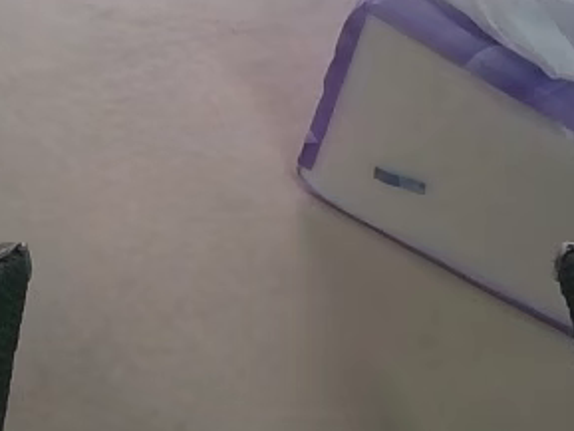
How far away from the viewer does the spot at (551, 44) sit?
Around 15.5cm
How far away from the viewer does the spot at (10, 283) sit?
Around 9.1cm
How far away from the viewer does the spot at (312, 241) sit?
Around 18.2cm
